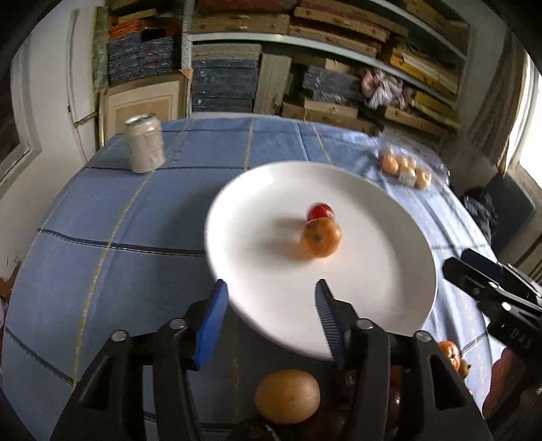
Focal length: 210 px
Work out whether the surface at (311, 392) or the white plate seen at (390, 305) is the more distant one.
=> the white plate seen at (390, 305)
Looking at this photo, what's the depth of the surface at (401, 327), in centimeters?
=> about 14 centimeters
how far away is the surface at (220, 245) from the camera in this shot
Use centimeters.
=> about 18 centimeters
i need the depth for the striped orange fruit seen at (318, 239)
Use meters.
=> about 0.18 meters
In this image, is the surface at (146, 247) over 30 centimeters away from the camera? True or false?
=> false
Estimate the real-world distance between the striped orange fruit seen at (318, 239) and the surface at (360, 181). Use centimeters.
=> about 15 centimeters
